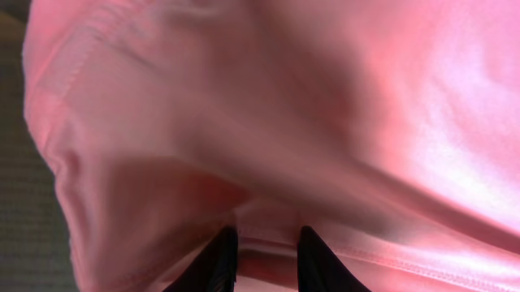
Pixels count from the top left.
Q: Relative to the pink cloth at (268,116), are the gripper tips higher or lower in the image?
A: lower
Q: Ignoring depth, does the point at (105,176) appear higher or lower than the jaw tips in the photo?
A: higher
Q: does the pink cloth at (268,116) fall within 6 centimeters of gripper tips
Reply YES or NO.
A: YES
